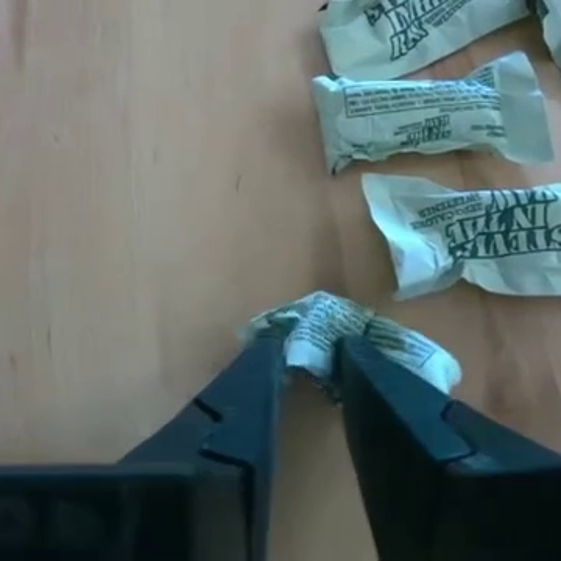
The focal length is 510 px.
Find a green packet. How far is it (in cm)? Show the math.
Position in the image: (497, 239)
Opposite edges: (493, 190), (493, 290)
Size in the image = 290 − 190 = 100 px
Real size ≈ 2.3 cm
Distance = focal length × real size ÷ size in the image = 510 × 2.3 ÷ 100 = 11.7 cm
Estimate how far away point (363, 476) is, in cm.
9.1
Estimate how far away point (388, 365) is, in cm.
9.1
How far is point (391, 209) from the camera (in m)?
0.114
